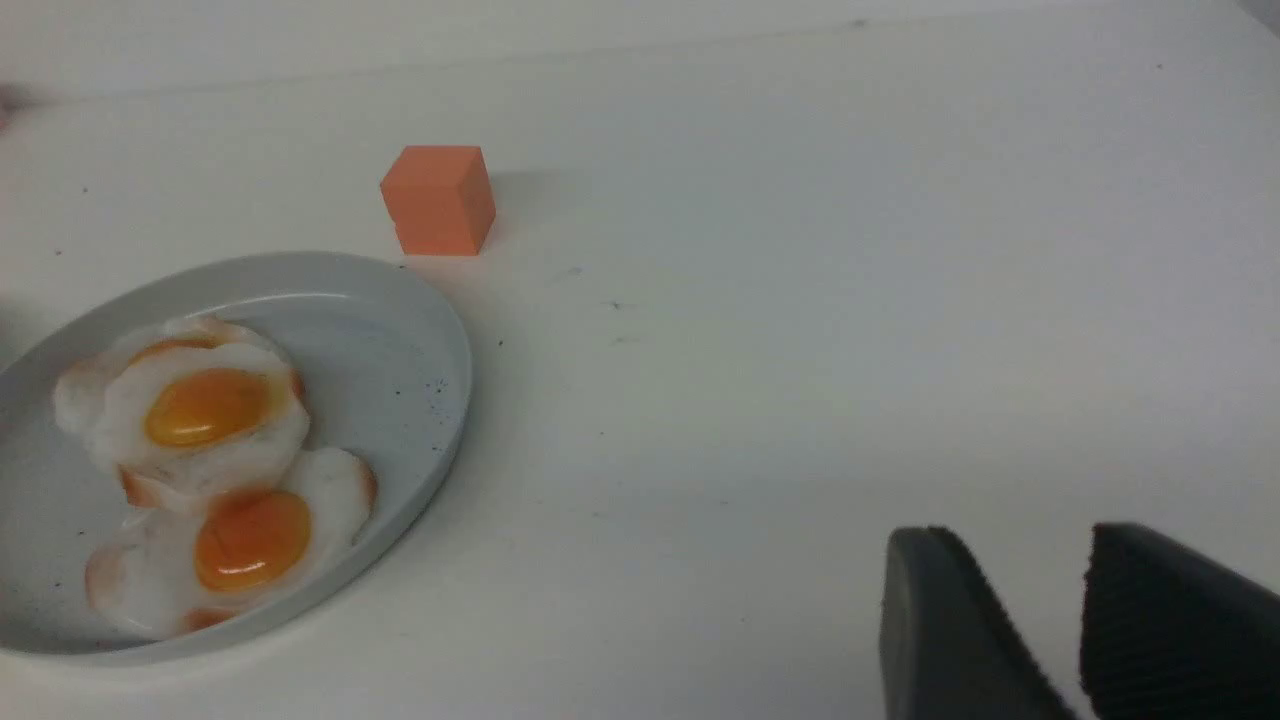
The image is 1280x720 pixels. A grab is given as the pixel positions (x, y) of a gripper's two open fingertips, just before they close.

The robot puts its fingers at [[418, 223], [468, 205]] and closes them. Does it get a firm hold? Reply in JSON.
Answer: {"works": false, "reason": "too_narrow"}

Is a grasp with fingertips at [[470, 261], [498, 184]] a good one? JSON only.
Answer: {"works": true}

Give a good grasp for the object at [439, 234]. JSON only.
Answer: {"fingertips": [[362, 235], [528, 199]]}

